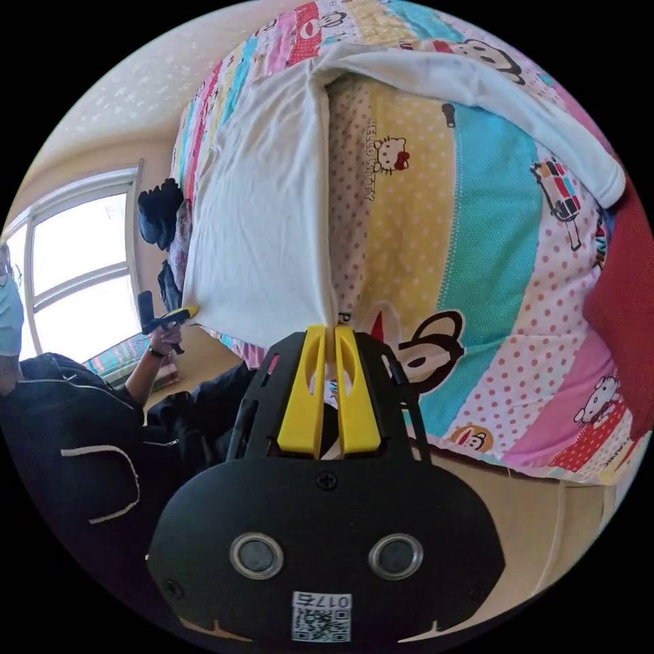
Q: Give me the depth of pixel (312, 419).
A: 6.7 cm
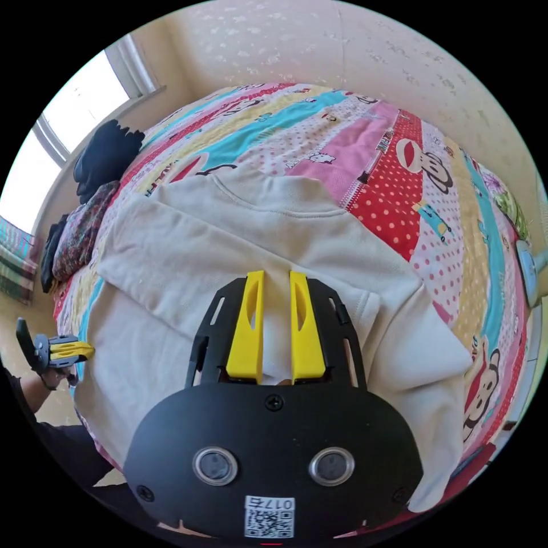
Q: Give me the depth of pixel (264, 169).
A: 25.3 cm
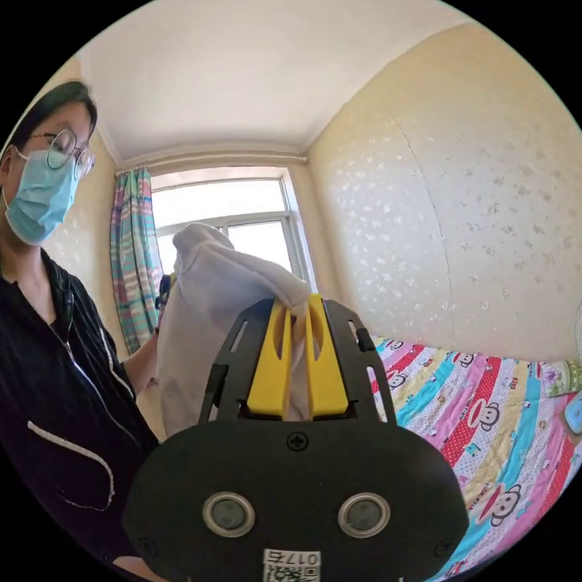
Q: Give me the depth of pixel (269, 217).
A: 249.7 cm
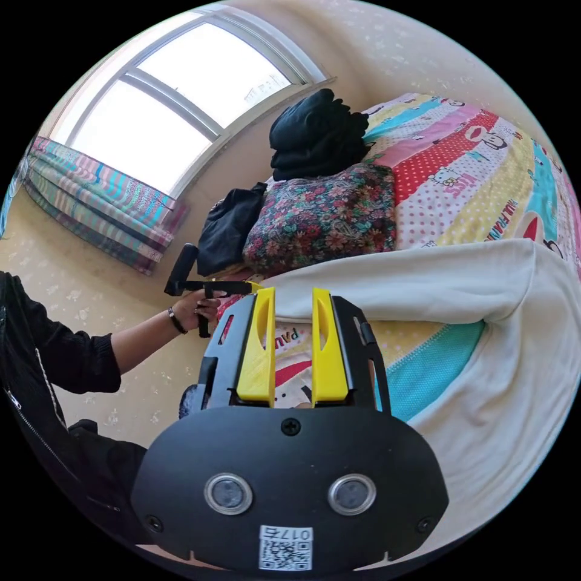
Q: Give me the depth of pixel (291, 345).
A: 35.5 cm
